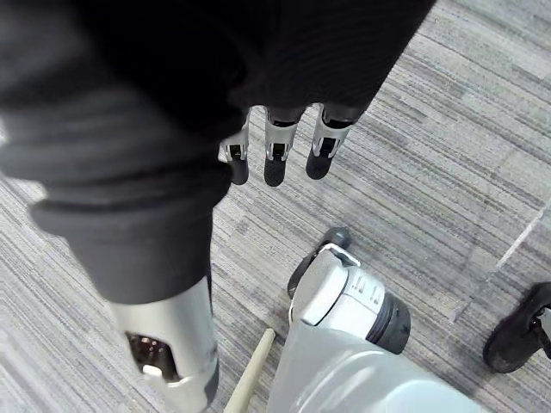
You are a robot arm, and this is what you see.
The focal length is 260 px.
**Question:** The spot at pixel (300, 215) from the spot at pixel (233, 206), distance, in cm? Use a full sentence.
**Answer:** The distance of the spot at pixel (300, 215) from the spot at pixel (233, 206) is about 15.7 centimetres.

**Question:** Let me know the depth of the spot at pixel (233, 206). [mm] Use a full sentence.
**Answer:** The estimated depth of the spot at pixel (233, 206) from the camera is 603 millimetres.

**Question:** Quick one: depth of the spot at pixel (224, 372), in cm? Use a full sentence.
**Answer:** From the lens, the spot at pixel (224, 372) is about 58.9 centimetres away.

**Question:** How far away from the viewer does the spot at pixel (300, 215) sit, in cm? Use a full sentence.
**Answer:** Seen from the camera, the spot at pixel (300, 215) lies at a depth of 56.8 centimetres.

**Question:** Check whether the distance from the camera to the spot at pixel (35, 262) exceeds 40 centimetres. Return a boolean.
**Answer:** true

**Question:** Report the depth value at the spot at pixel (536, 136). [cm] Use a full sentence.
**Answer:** Along the camera's viewing axis, the spot at pixel (536, 136) is 48.8 centimetres out.

